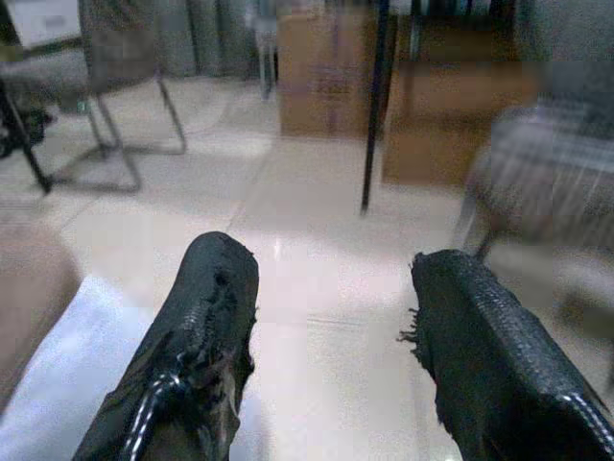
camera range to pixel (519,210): 66.2 centimeters
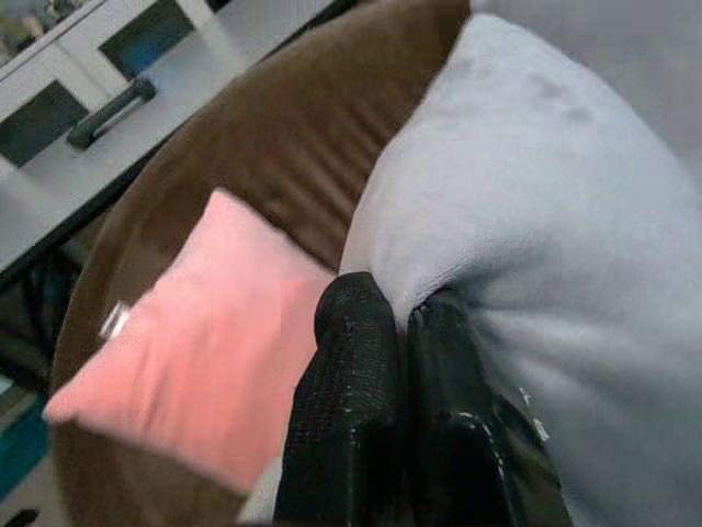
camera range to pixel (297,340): 43.3 centimeters
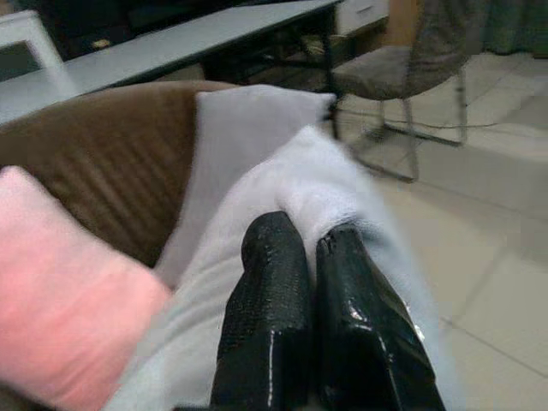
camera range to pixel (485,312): 93.1 centimeters
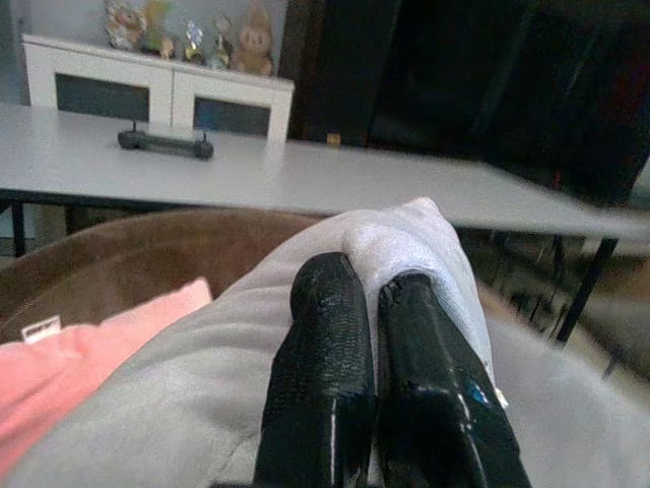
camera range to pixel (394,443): 6.3 centimeters
